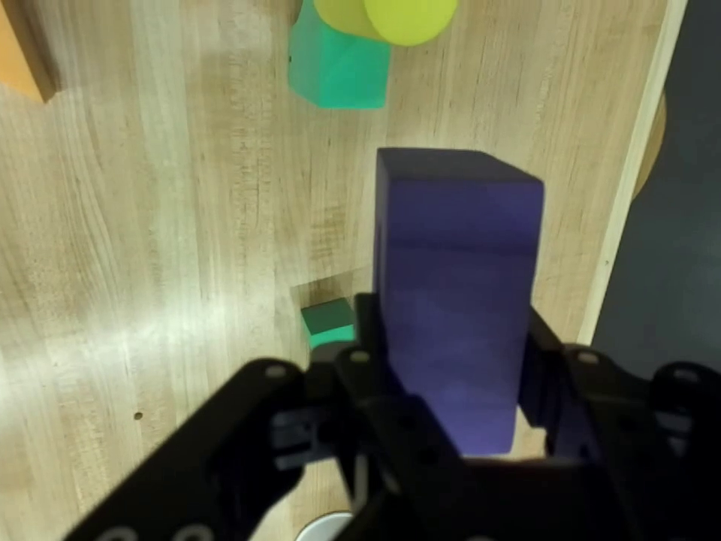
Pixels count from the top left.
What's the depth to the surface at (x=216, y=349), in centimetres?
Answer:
41.8 centimetres
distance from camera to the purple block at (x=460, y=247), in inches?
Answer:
5.5 inches
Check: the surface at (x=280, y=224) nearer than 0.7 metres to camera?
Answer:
yes
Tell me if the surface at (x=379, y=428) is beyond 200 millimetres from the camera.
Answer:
no
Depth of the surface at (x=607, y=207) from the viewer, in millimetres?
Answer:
484 millimetres
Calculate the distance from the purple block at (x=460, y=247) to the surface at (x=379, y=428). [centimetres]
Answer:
6.0 centimetres
